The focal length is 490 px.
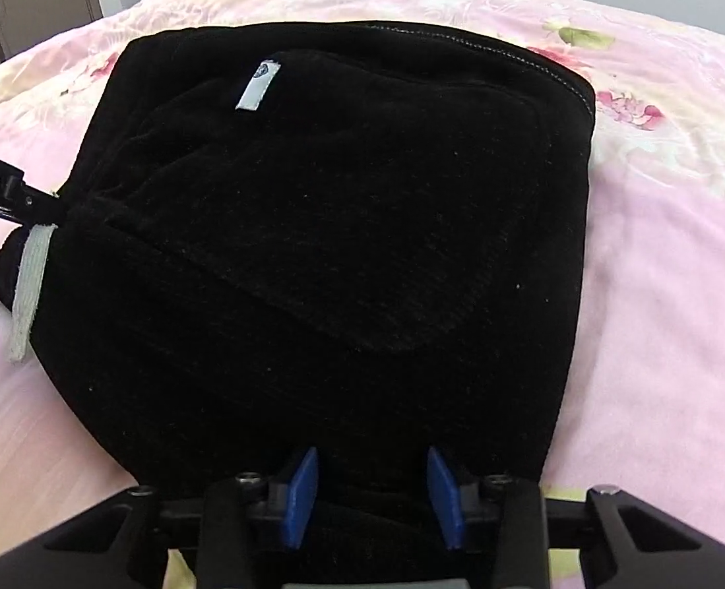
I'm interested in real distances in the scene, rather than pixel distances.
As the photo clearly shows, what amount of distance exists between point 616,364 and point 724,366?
2.02 inches

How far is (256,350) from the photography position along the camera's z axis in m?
0.14

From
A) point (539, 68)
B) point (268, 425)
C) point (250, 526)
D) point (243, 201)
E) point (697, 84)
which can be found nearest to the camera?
point (250, 526)

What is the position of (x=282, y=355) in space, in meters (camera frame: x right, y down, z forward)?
(-0.023, 0.017, 0.140)

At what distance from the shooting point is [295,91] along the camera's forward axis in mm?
221

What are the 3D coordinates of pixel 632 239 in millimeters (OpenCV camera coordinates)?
(133, -30, 216)

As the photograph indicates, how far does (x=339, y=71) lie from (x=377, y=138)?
0.190 feet

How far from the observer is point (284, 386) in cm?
13.7

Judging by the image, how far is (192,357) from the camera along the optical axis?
14.7 cm

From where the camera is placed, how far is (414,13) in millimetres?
514

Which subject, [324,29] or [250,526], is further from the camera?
[324,29]

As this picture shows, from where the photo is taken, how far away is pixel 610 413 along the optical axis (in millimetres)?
156

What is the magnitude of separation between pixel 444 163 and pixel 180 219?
0.10 m

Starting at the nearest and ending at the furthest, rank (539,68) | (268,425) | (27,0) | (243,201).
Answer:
(268,425) → (243,201) → (539,68) → (27,0)

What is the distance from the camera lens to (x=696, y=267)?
199 mm

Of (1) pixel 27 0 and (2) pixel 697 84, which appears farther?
(1) pixel 27 0

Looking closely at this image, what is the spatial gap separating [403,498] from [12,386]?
0.20 meters

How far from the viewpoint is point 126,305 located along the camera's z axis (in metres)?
0.16

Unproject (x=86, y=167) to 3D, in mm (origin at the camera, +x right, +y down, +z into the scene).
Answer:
(-166, -80, 256)

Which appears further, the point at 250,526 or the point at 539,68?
the point at 539,68

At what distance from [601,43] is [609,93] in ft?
0.45

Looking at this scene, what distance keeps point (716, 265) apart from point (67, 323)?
0.30 meters

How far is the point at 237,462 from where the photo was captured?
139 millimetres
